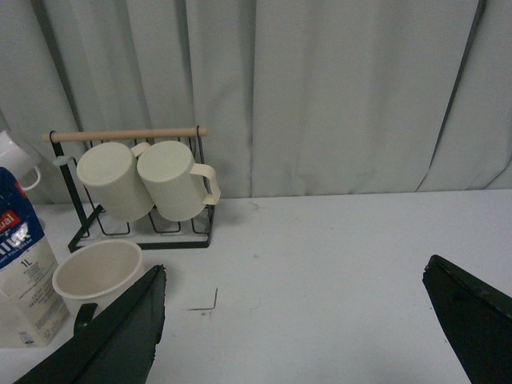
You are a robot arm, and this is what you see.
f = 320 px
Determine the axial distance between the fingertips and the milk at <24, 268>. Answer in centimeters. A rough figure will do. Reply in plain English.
Looking down the gripper's axis, the fingertips are behind the milk at <24, 268> by 17 cm.
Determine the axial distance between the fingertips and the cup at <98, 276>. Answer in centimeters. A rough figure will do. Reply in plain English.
Looking down the gripper's axis, the fingertips are behind the cup at <98, 276> by 22 cm.
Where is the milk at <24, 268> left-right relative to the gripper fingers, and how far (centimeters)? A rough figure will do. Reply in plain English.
To line the gripper up with the milk at <24, 268>, it needs to move 25 cm to the left.
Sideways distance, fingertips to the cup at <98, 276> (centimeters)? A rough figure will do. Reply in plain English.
Taken left-right from the claw, the cup at <98, 276> is located 21 cm to the left.
